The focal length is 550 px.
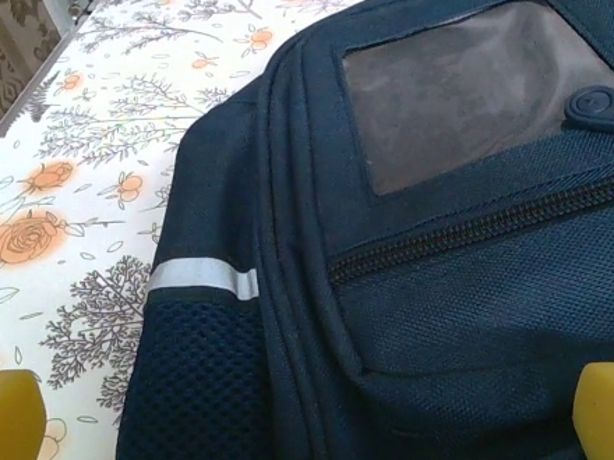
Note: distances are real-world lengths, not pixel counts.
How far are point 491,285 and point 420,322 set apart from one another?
0.02 meters

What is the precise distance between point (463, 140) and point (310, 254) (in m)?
0.06

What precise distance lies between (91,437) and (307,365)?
9.7 cm

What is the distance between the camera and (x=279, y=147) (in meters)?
0.18

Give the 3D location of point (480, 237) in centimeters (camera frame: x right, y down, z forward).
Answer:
(4.3, 0.2, 13.5)

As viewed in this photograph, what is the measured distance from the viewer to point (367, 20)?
8.56 inches

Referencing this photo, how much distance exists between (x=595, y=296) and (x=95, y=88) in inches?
11.34

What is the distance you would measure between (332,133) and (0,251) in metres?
0.17

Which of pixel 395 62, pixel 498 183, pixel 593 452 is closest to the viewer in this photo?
pixel 593 452

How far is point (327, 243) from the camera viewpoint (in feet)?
0.49

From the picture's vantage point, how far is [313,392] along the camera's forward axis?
12.9 cm

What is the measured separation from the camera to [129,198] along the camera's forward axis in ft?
0.83

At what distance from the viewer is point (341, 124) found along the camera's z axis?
0.18 metres

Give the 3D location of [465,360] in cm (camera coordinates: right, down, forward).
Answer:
(3.4, 2.8, 12.0)

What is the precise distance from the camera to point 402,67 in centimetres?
19.5

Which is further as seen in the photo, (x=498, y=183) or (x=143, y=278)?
(x=143, y=278)

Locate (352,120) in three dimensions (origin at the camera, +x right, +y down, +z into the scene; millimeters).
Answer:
(15, -37, 181)

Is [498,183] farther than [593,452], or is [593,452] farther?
[498,183]

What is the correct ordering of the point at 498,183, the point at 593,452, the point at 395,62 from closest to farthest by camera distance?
the point at 593,452 < the point at 498,183 < the point at 395,62

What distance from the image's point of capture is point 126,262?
0.23 metres

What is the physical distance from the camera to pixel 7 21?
381mm

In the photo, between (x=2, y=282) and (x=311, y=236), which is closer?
(x=311, y=236)

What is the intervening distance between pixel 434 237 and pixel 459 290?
1.7cm
